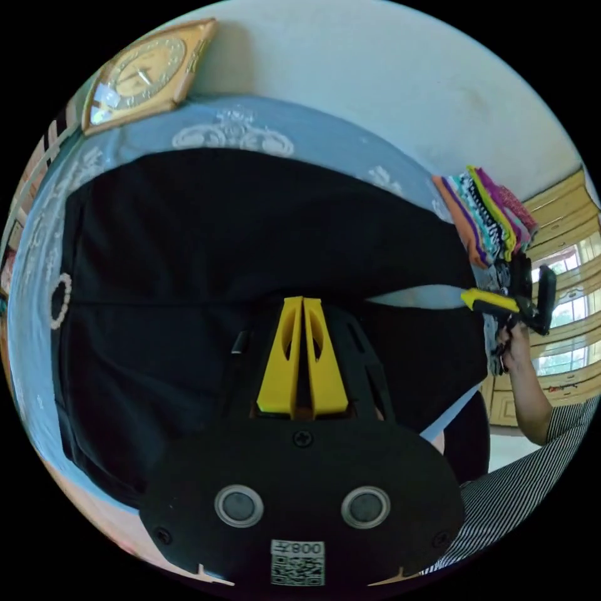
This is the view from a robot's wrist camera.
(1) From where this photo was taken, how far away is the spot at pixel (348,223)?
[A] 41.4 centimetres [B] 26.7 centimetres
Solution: B
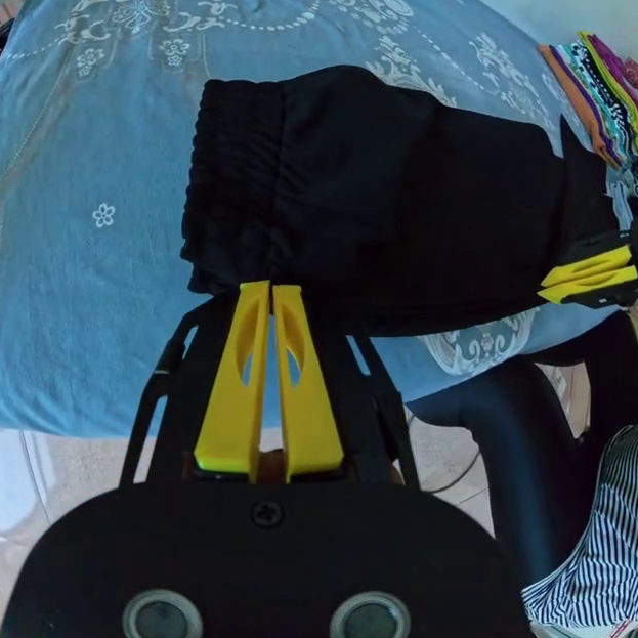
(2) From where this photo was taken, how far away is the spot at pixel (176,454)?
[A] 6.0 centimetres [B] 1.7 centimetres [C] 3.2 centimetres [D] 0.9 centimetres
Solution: A
